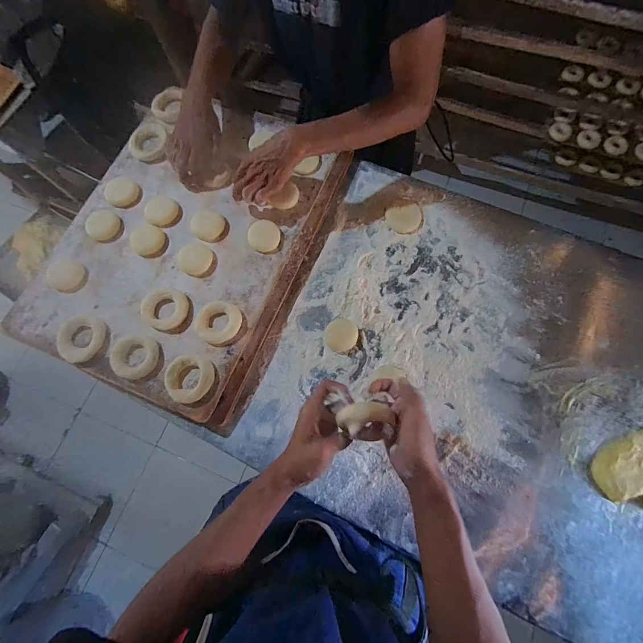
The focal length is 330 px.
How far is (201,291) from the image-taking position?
0.57 m

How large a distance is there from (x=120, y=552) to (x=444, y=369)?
1.61 metres

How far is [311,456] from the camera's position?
0.38 metres

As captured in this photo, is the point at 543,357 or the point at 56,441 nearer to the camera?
the point at 543,357

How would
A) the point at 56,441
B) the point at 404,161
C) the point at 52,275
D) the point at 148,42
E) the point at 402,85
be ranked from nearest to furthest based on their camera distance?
the point at 402,85 < the point at 52,275 < the point at 404,161 < the point at 148,42 < the point at 56,441

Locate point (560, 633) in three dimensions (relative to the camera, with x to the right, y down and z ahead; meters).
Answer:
(0.333, 0.434, 0.456)

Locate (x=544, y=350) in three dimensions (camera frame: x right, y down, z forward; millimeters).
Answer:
(380, 50, 558)

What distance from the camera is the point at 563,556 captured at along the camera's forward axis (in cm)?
47.5

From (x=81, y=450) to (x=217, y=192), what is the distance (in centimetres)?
146.6

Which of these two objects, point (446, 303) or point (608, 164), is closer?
point (446, 303)

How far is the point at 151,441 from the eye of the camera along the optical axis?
1455mm

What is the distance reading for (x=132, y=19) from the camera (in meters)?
1.21

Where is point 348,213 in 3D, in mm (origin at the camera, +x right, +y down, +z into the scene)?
(54, -216, 655)

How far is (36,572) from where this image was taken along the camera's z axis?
1246mm

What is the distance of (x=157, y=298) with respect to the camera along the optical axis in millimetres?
565

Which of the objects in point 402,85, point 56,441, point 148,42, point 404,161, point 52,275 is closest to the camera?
point 402,85

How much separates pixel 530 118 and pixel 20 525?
2.56m

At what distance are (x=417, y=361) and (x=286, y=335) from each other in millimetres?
234

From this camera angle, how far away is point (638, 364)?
0.54 metres

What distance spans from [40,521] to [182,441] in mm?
533

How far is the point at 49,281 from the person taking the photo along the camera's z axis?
58.7cm

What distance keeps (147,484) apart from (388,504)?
1.34 metres

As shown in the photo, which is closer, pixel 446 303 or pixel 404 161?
pixel 446 303
